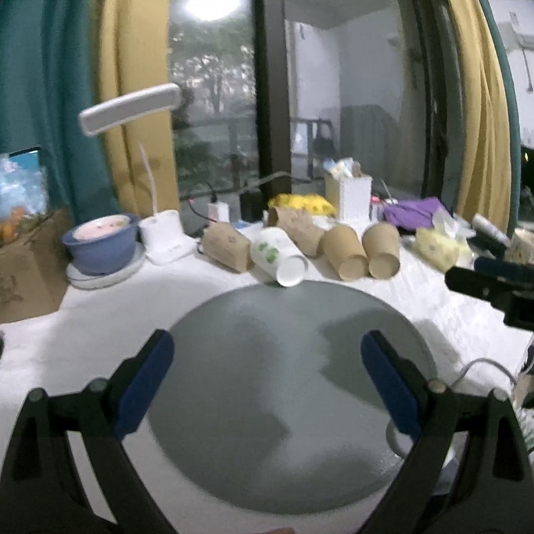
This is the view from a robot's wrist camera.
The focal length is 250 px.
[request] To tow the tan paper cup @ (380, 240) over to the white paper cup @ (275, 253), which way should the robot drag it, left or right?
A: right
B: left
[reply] B
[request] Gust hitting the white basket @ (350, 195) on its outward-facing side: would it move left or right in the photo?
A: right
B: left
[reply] B
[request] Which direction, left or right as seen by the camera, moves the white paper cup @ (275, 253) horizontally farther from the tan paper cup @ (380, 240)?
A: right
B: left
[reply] B
